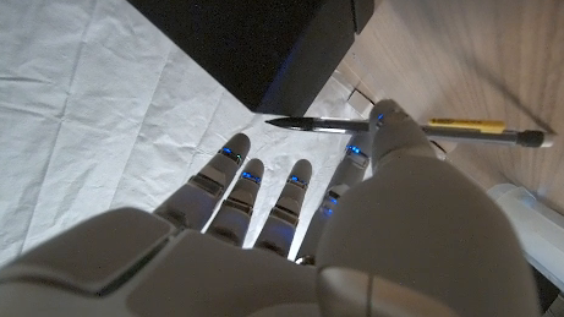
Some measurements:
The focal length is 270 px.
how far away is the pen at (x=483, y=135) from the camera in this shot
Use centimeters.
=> about 12.8 centimeters
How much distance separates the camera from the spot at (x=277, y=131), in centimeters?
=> about 71.8 centimeters
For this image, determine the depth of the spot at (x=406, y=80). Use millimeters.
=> about 253 millimeters
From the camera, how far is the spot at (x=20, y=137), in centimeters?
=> about 47.2 centimeters
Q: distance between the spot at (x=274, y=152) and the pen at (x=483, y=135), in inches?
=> about 25.0 inches
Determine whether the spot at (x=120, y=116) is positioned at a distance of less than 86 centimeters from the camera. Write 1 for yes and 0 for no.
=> 1
